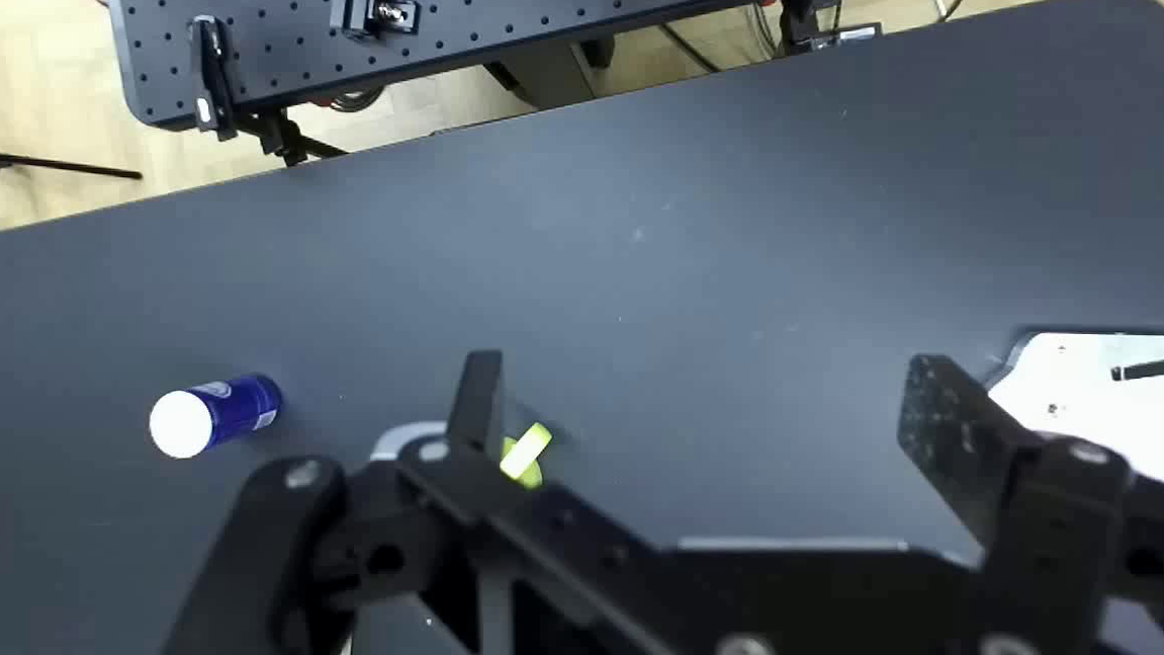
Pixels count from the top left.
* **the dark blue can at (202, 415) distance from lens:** 0.581 metres.
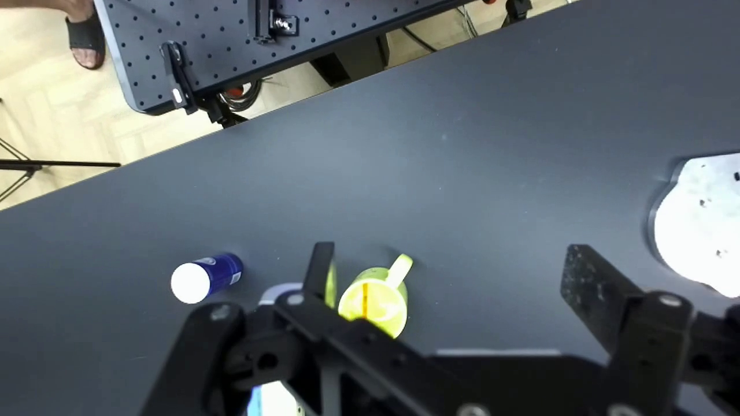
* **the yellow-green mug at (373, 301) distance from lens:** 0.555 metres.
